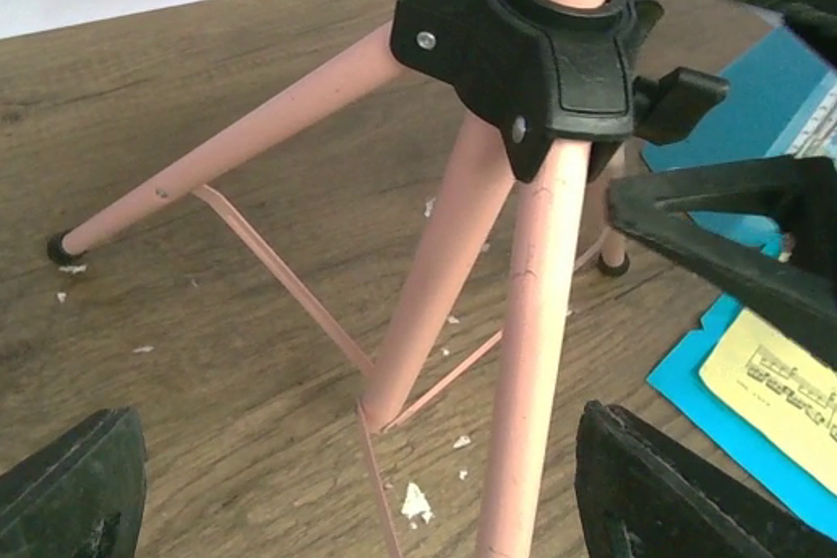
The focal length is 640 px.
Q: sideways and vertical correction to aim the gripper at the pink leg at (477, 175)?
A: 3.2 cm right, 0.8 cm up
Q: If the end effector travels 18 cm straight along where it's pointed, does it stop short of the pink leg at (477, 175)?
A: nope
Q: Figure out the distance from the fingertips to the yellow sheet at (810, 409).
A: around 40.8 cm
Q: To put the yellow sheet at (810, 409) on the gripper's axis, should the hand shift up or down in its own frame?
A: down
